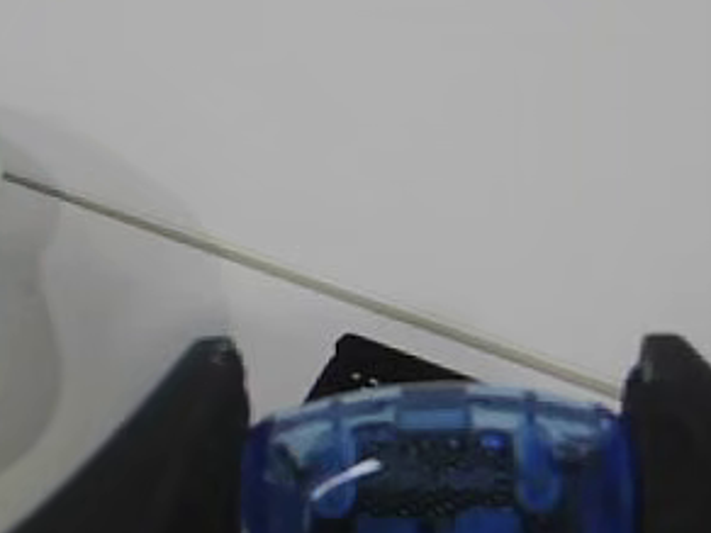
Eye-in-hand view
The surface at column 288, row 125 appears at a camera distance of 36.6cm.
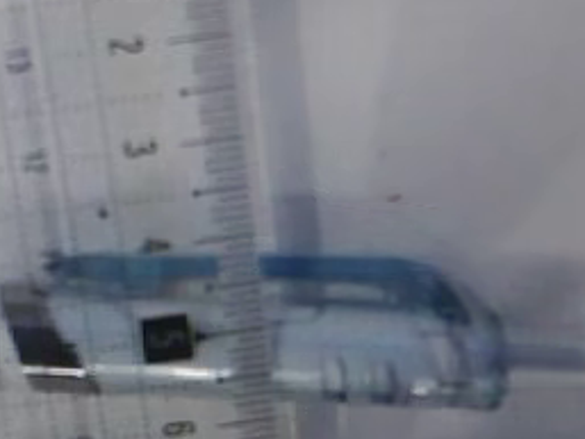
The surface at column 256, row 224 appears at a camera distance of 12.3cm.
